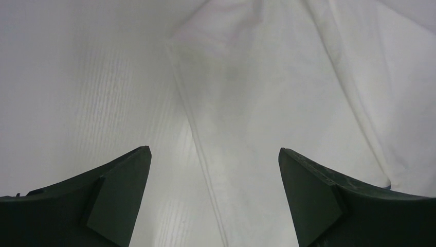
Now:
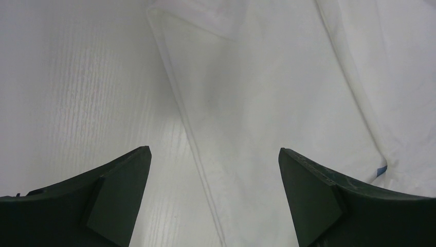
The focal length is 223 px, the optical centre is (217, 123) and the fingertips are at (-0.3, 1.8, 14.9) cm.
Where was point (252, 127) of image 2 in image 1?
[257, 144]
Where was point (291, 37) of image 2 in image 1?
[295, 63]
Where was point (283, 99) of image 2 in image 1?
[287, 118]
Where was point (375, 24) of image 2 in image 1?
[377, 52]
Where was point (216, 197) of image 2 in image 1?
[222, 206]
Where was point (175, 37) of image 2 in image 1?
[188, 65]
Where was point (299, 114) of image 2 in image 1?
[302, 132]
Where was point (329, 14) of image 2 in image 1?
[332, 43]
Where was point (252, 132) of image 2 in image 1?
[256, 148]
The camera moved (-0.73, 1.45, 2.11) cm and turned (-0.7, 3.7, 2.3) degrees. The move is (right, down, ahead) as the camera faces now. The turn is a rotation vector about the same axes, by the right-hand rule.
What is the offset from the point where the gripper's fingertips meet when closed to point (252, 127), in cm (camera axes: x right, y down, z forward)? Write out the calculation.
In image 1: (257, 144)
Lens distortion: small
With the camera's turn undone = (257, 144) rotated by (0.7, -3.7, -2.3) degrees = (243, 140)
Disparity in y = 140 - 127 = 13 px
Pixels from centre = 140 - 123 = 17 px
Depth = (focal length × move down - pixels from centre × move ahead) / disparity = (223 × 1.45 - 17 × 2.11) / 13 = (323.35 - 35.87) / 13 = 287.48 / 13 = 22.1 cm
Right of the camera = (x - centre x) × depth / focal length = (252 - 217) × 22.1 / 223 = 3.5 cm
Down from the camera = (y - centre y) × depth / focal length = (127 - 123) × 22.1 / 223 = 0.4 cm
From the fingertips = (right, down, depth) - fingertips = (3.5, 0.4, 22.1) - (-0.3, 1.8, 14.9) = (3.8, -1.4, 7.2) cm
If I closed now, would that point be between the fingertips? no
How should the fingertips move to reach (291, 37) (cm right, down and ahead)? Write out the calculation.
In image 1: (295, 63)
Lens distortion: small
With the camera's turn undone = (295, 63) rotated by (0.7, -3.7, -2.3) degrees = (277, 59)
Disparity in y = 59 - 37 = 22 px
Pixels from centre = 59 - 123 = -64 px
Depth = (focal length × move down - pixels from centre × move ahead) / disparity = (223 × 1.45 - (-64) × 2.11) / 22 = (323.35 - (-135.04)) / 22 = 458.39 / 22 = 20.8 cm
Right of the camera = (x - centre x) × depth / focal length = (291 - 217) × 20.8 / 223 = 6.9 cm
Down from the camera = (y - centre y) × depth / focal length = (37 - 123) × 20.8 / 223 = -8.0 cm
From the fingertips = (right, down, depth) - fingertips = (6.9, -8.0, 20.8) - (-0.3, 1.8, 14.9) = (7.2, -9.8, 5.9) cm
If I closed now, would that point be between the fingertips? no
